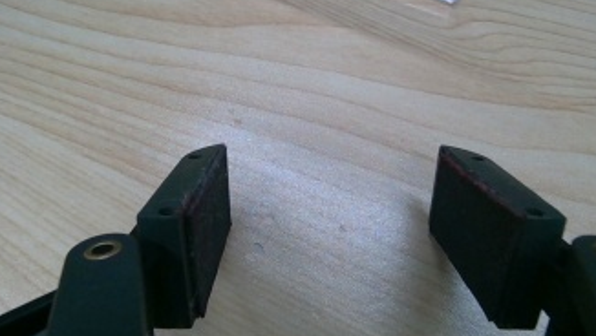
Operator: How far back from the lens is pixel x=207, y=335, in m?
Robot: ~0.094 meters
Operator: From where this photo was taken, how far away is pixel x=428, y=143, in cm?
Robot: ~11.9 centimeters
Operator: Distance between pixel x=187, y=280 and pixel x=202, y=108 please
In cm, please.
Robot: ~7.1 centimeters
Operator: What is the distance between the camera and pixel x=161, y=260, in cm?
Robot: ~6.5 centimeters
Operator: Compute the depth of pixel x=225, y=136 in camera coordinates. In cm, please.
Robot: ~12.1 centimeters
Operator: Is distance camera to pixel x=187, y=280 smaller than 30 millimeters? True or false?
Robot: False
